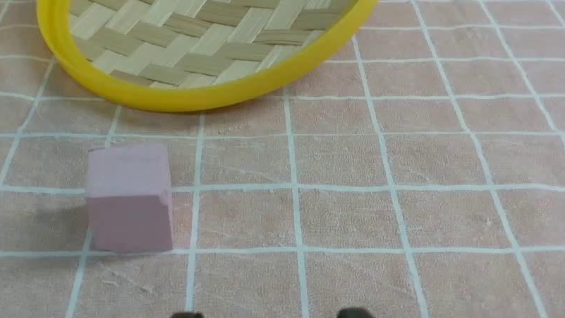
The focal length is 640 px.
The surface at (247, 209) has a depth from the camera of 0.309m.
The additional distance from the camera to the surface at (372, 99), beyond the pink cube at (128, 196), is 0.124m.
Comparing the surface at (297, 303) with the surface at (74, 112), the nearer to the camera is the surface at (297, 303).
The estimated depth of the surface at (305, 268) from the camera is 0.282m.
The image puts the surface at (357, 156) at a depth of 0.344m.
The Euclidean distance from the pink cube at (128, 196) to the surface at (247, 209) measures 0.068m.
